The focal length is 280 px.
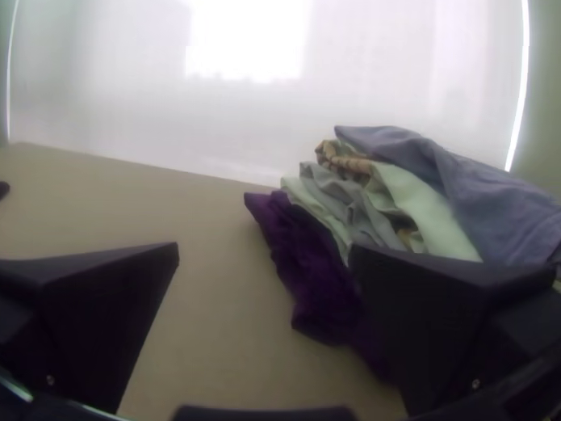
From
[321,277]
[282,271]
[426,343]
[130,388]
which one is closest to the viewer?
[426,343]

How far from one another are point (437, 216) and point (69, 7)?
108.3 cm

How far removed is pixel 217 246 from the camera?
1.137 ft

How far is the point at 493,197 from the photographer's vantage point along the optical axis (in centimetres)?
13.6

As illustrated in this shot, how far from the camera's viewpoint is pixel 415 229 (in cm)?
19.1

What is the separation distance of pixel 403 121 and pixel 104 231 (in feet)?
2.10

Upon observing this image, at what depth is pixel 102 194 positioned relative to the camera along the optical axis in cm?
40.8

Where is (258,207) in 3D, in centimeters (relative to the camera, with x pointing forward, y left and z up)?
(37.3, 2.9, 0.4)

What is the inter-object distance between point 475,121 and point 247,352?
0.72 m

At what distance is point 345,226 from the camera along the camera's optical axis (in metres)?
0.26

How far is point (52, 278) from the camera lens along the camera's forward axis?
0.136ft

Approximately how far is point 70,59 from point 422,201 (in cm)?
98.9

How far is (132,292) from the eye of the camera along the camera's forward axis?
2.83 inches

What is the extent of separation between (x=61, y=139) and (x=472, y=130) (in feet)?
4.16

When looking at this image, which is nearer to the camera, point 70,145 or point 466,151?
point 466,151

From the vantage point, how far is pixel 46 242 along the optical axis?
0.26 m

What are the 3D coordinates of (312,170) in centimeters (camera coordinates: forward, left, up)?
(32.3, -3.8, 4.6)

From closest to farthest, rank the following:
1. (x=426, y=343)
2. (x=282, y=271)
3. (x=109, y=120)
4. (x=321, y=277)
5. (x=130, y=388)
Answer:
(x=426, y=343) < (x=130, y=388) < (x=321, y=277) < (x=282, y=271) < (x=109, y=120)

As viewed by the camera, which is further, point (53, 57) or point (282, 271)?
point (53, 57)

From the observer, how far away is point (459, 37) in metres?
0.48

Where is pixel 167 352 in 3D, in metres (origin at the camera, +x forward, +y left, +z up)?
(0.193, 0.090, -0.120)

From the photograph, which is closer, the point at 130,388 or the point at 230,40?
the point at 130,388
